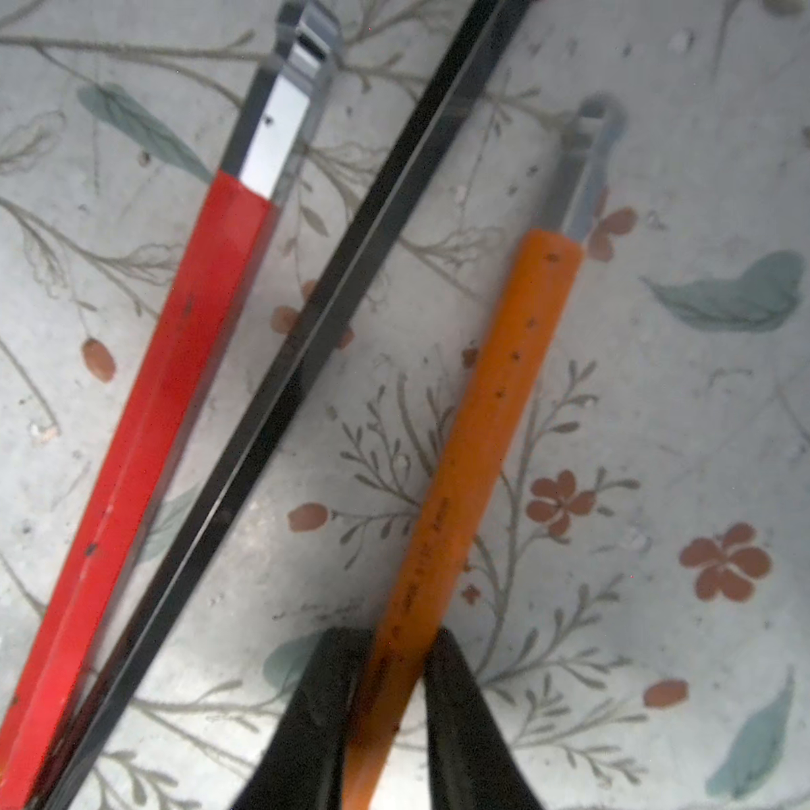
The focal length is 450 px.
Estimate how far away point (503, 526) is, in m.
0.09
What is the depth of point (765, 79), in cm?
7.7
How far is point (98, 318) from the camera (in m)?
0.09
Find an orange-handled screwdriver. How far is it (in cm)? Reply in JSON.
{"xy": [450, 535], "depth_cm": 8.3}
